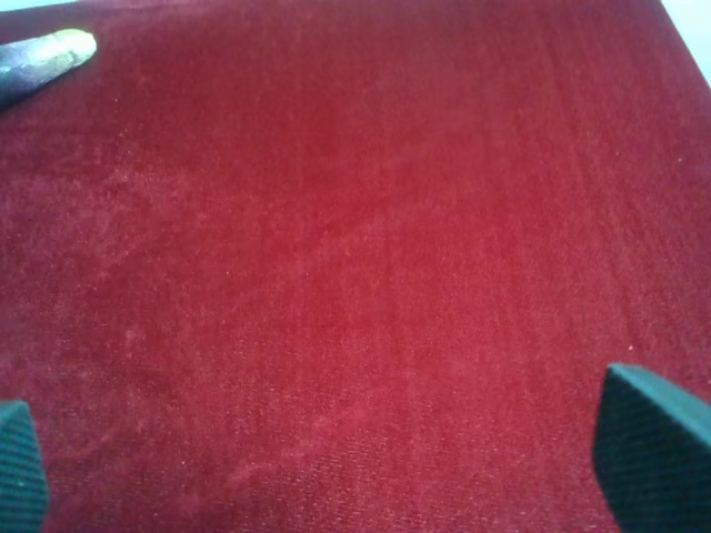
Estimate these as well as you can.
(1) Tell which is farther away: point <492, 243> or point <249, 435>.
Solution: The farther one is point <492, 243>.
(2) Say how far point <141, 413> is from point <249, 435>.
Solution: It's about 2.4 inches.
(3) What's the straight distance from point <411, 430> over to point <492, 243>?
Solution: The distance is about 5.2 inches.
